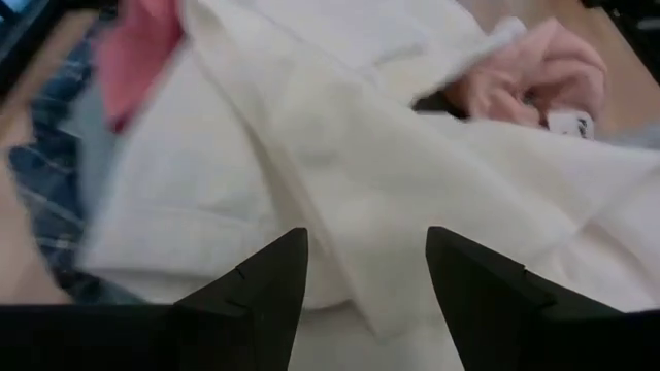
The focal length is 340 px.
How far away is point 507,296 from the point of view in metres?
0.063

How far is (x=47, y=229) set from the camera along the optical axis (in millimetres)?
245

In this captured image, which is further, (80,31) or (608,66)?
(80,31)

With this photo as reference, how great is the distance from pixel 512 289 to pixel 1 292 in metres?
0.363

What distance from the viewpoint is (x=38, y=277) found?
26.5cm

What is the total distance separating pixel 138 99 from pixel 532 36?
21.9 centimetres

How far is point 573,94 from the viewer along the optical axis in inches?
8.31

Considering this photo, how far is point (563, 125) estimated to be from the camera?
0.671 ft

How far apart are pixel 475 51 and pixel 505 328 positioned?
0.585 ft

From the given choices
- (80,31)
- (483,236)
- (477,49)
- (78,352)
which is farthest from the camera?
(80,31)

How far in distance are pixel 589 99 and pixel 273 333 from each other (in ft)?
0.793

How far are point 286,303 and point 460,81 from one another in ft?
0.603

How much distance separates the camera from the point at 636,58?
33.8 cm

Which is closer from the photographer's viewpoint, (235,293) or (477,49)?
(235,293)

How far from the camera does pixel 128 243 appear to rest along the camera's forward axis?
0.326ft

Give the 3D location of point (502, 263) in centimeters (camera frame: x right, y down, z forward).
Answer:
(3.9, 1.7, 7.6)

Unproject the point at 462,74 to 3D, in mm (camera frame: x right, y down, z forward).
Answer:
(79, -70, 203)

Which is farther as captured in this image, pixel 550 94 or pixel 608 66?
pixel 608 66

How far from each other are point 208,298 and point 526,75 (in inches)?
8.68

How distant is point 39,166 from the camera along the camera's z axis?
263 millimetres

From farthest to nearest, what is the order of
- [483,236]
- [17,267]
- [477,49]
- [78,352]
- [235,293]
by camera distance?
[17,267] → [477,49] → [483,236] → [235,293] → [78,352]

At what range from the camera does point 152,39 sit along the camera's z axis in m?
0.140

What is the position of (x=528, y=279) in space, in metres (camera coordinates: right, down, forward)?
(0.040, 0.019, 0.068)
